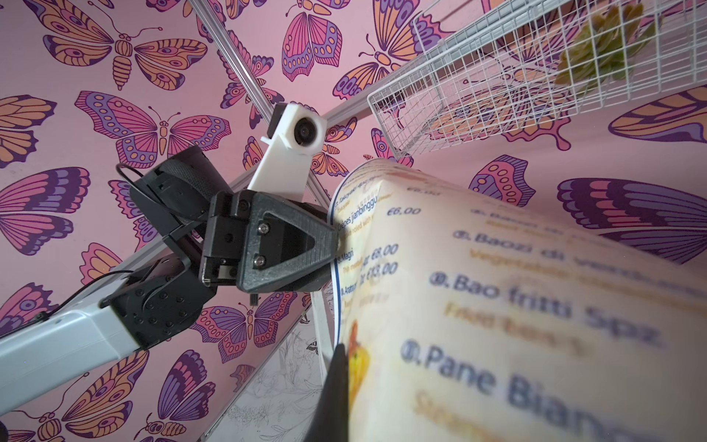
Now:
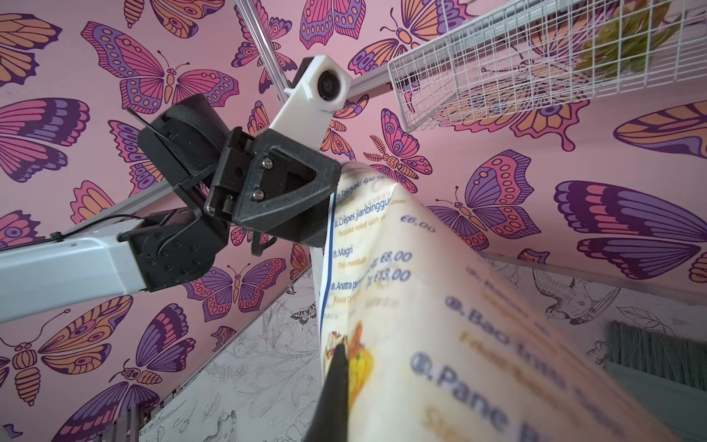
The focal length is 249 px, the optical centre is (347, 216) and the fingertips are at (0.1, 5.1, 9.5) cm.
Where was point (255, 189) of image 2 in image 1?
[255, 256]
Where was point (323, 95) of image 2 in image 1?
[301, 141]
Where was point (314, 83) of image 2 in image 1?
[290, 132]
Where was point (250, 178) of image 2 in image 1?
[248, 244]
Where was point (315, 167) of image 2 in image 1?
[313, 234]
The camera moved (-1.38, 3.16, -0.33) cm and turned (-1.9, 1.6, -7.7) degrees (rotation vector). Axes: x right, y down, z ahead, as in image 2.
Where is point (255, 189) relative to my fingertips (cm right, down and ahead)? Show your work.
In image 1: (255, 256)
Lens distortion: small
Corrected for the turn = (255, 256) rotated by (1.9, -1.6, 7.7) degrees = (243, 235)
Disparity in y = 235 - 189 = 46 px
Pixels from centre = 235 - 216 = 19 px
Depth = (focal length * move down - pixels from centre * move ahead) / disparity = (249 * 3.16 - 19 * (-0.33)) / 46 = (786.84 - (-6.27)) / 46 = 793.11 / 46 = 17.2 cm
Right of the camera = (x - centre x) * depth / focal length = (255 - 347) * 17.2 / 249 = -6.4 cm
Down from the camera = (y - centre y) * depth / focal length = (189 - 216) * 17.2 / 249 = -1.9 cm
Offset = (right, down, depth) - fingertips = (-6.4, -1.9, 17.2) - (0.1, 5.1, 9.5) = (-6.5, -7.0, 7.7) cm
Between the fingers? no
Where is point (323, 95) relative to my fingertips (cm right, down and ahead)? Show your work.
In image 1: (301, 141)
Lens distortion: small, but non-square pixels can throw off triangulation
Estimated depth ≈ 20.3 cm
Right of the camera ≈ -1.9 cm
Down from the camera ≈ -9.2 cm
Offset = (right, down, depth) - fingertips = (-1.9, -9.2, 20.3) - (0.1, 5.1, 9.5) = (-2.0, -14.3, 10.8) cm
Between the fingers? no
